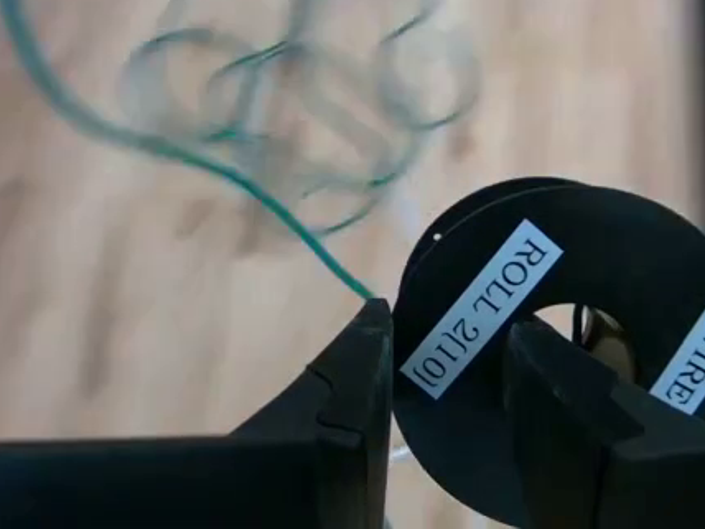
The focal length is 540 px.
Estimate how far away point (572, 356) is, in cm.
8.0
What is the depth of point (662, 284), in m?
0.105
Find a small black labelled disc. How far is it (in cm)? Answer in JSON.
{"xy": [641, 267], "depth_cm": 10.5}
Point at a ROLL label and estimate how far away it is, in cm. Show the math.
Location: (527, 256)
Endpoints: (418, 384), (545, 234)
Span in pixels = sqrt((545 - 418)^2 + (384 - 234)^2) = 197 px
Physical span: about 3.8 cm
Depth = focal length * physical span / span in pixels = 540 * 3.8 / 197 = 10.4 cm
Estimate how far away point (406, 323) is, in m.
0.104
